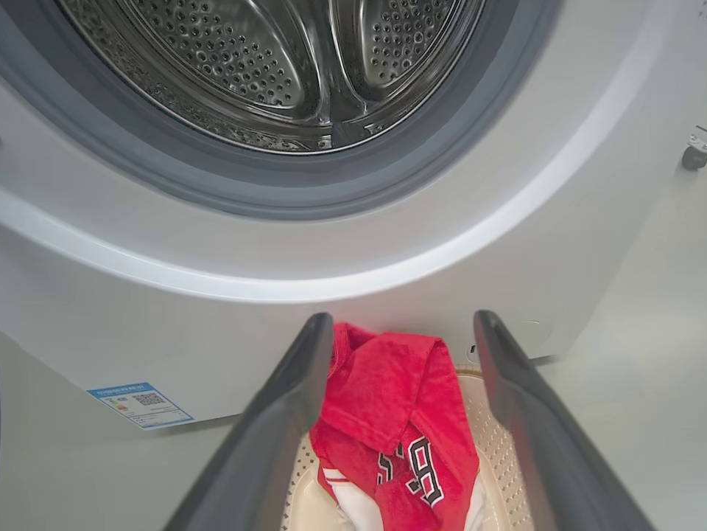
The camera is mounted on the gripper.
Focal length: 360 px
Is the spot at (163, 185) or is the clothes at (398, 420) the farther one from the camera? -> That would be the clothes at (398, 420).
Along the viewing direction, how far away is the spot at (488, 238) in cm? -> Approximately 30.5 cm.
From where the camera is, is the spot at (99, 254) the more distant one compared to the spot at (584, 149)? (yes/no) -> Yes.
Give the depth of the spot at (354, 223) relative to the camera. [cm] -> Around 30.7 cm.
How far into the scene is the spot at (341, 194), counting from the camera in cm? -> It's roughly 28.6 cm from the lens.
